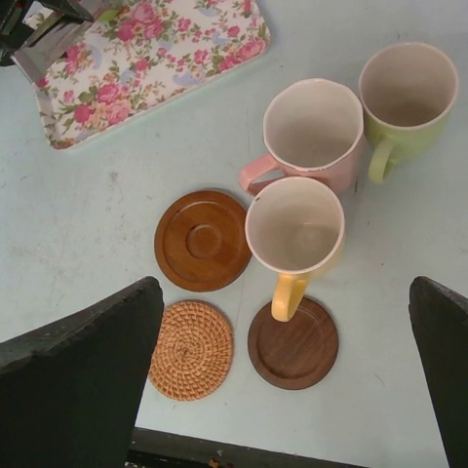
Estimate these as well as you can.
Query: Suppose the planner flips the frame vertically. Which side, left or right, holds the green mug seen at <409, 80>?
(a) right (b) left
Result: a
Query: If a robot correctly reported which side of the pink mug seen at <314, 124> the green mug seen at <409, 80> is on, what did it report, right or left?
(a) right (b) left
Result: a
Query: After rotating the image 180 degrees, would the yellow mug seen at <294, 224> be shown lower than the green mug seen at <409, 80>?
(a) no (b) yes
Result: a
